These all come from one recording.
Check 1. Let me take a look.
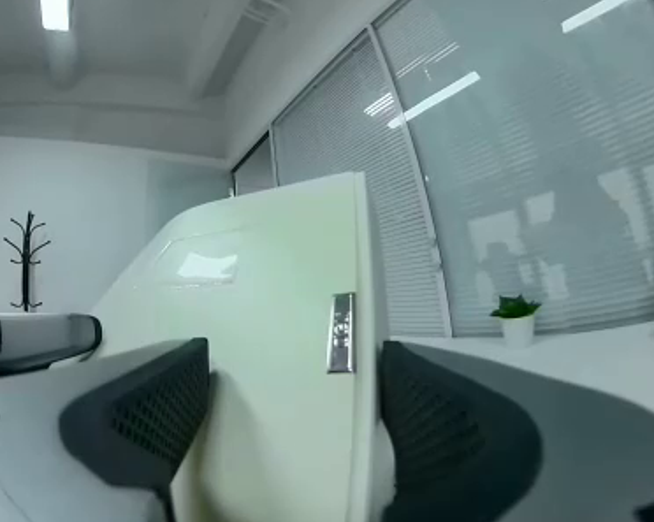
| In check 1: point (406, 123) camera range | 0.99 m |
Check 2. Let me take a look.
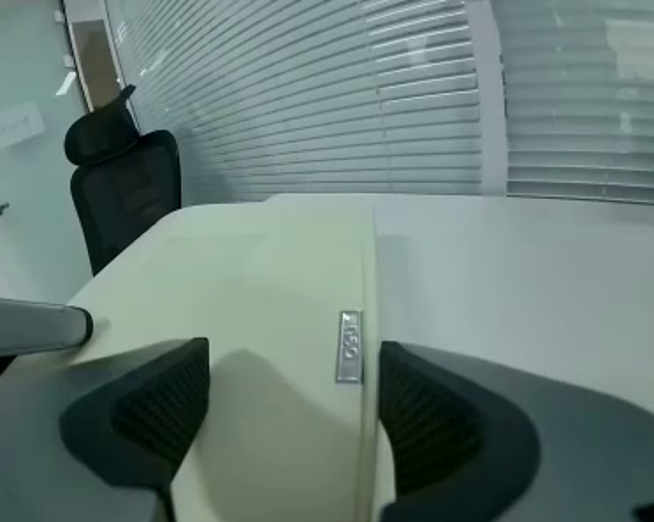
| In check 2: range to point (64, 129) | 0.94 m |
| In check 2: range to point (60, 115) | 0.91 m |
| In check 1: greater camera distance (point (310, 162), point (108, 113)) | point (108, 113) |
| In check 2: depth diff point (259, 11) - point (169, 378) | 0.27 m |
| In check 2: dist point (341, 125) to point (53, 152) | 1.63 m |
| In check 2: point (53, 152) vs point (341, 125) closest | point (341, 125) |
